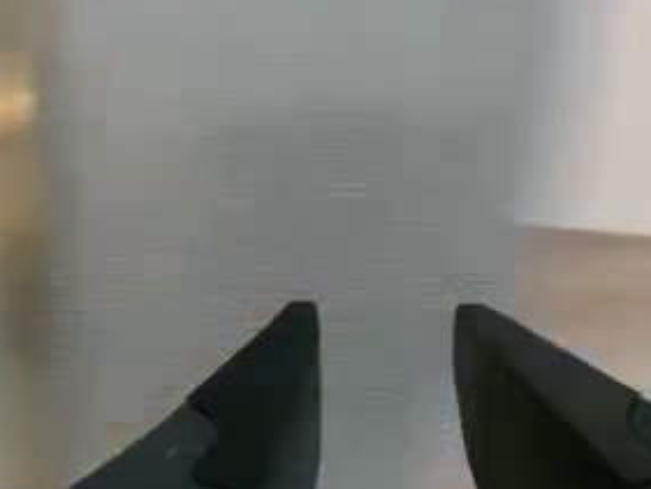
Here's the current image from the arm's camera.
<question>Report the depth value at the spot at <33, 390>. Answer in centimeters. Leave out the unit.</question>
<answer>14.0</answer>
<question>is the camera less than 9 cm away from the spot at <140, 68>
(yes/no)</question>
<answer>no</answer>
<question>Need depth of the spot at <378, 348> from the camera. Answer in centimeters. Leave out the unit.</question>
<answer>14.0</answer>
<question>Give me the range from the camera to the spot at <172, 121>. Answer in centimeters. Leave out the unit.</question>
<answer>13.4</answer>
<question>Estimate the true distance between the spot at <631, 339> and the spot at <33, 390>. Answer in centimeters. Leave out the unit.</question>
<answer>11.2</answer>
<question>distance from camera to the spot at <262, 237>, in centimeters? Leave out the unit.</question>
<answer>13.7</answer>
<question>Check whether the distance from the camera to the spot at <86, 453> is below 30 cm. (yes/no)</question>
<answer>yes</answer>
